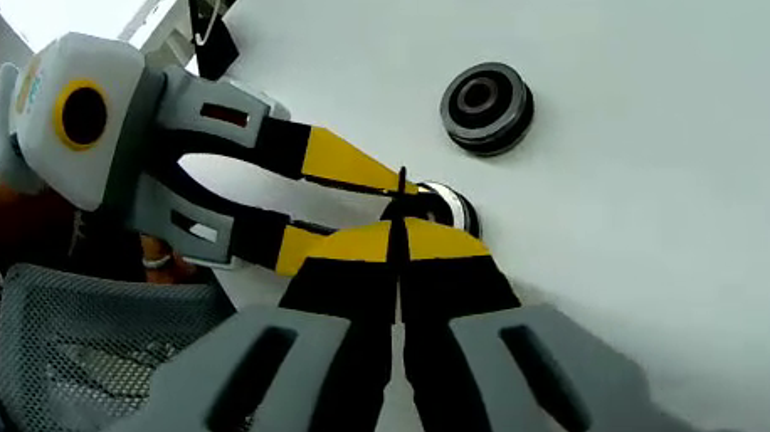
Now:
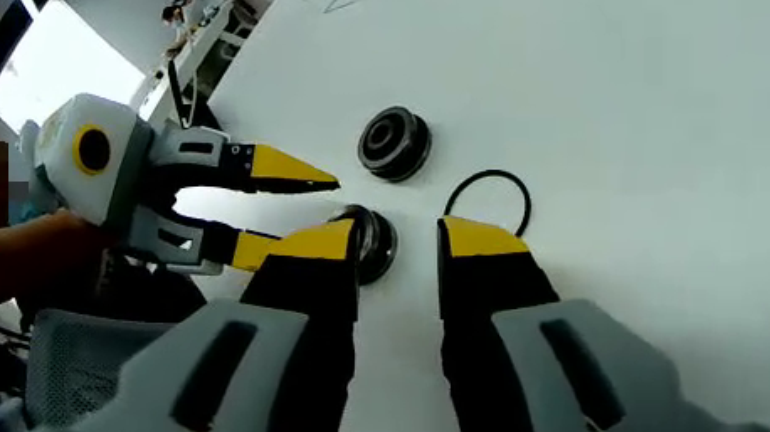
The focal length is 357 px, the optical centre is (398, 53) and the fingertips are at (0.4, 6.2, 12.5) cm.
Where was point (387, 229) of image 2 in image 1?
[474, 215]
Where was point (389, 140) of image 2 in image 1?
[492, 105]
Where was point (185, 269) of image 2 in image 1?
[209, 266]
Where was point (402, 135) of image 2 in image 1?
[509, 101]
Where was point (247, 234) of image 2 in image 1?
[294, 226]
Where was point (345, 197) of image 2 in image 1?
[423, 172]
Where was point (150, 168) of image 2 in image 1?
[160, 131]
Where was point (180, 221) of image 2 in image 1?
[203, 203]
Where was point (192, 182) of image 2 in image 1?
[213, 149]
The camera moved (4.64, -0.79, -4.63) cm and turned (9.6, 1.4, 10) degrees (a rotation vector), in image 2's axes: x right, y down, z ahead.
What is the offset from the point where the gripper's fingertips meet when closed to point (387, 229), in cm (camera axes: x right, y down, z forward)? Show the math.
In image 1: (474, 215)
Lens distortion: too large to triangulate
Depth by eye ≈ 16.6 cm
Right of the camera ≈ -0.6 cm
Down from the camera ≈ 9.0 cm
Offset = (right, down, depth) - fingertips = (-0.6, 9.0, 16.6) - (0.4, 6.2, 12.5) = (-1.0, 2.8, 4.1) cm
Between the fingers? no
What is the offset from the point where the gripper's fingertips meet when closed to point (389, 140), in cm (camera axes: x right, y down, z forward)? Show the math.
In image 1: (492, 105)
Lens distortion: small
Corrected for the turn = (492, 105) rotated by (-9.6, -1.4, -10) degrees = (499, 150)
Parallax in x = 499 - 389 = 110 px
Pixels from centre = 499 - 398 = 101 px
Depth = (focal length × move right - pixels from centre × move ahead) / parallax = (357 × 4.64 - 101 × (-4.63)) / 110 = (1656.48 - (-467.63)) / 110 = 2124.11 / 110 = 19.3 cm
Right of the camera = (x - centre x) × depth / focal length = (389 - 398) × 19.3 / 357 = -0.5 cm
Down from the camera = (y - centre y) × depth / focal length = (140 - 53) × 19.3 / 357 = 4.7 cm
Offset = (right, down, depth) - fingertips = (-0.5, 4.7, 19.3) - (0.4, 6.2, 12.5) = (-0.9, -1.5, 6.8) cm
Between the fingers? no
